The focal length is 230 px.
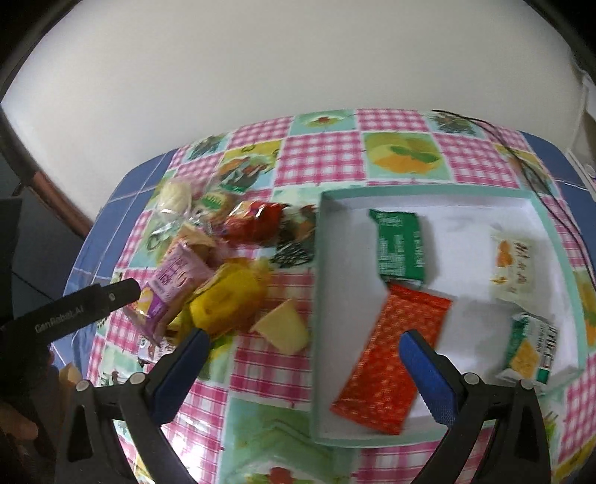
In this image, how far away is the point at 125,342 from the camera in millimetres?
230

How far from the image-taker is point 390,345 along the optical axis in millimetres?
160

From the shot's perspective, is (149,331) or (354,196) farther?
(354,196)

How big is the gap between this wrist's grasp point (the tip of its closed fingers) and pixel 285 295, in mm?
89

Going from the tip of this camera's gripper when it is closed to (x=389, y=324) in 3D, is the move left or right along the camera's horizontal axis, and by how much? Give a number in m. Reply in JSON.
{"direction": "right", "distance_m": 0.068}

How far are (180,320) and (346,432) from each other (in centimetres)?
17.8

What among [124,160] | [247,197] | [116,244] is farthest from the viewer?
[124,160]

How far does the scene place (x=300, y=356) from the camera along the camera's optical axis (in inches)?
7.29

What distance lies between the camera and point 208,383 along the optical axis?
0.19 meters

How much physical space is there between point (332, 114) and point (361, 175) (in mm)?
189

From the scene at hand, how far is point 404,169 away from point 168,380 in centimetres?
30.9

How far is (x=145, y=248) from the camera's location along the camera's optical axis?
309 millimetres

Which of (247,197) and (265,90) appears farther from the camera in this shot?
(265,90)

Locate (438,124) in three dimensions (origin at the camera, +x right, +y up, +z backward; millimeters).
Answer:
(239, 241, -293)

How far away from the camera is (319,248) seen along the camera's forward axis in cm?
20.1

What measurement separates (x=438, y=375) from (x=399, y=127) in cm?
36.9

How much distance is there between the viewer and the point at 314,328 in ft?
0.54

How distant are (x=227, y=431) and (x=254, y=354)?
3.23 inches

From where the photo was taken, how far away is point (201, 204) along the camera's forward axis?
0.946ft

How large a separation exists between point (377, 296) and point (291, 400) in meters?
0.12

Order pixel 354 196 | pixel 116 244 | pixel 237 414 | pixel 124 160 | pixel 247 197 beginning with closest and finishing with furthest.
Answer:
pixel 237 414 → pixel 354 196 → pixel 247 197 → pixel 116 244 → pixel 124 160

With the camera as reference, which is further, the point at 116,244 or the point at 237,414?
the point at 116,244

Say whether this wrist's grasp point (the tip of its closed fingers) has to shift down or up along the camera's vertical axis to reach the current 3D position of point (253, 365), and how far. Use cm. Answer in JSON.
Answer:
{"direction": "down", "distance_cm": 5.6}

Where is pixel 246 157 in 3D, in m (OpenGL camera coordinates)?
(-0.092, 0.174, -0.346)

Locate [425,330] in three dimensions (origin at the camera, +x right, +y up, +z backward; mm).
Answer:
(98, -54, -157)

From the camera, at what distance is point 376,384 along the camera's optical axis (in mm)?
150

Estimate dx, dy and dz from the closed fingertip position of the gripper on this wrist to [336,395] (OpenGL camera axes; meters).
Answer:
(0.026, -0.070, -0.030)
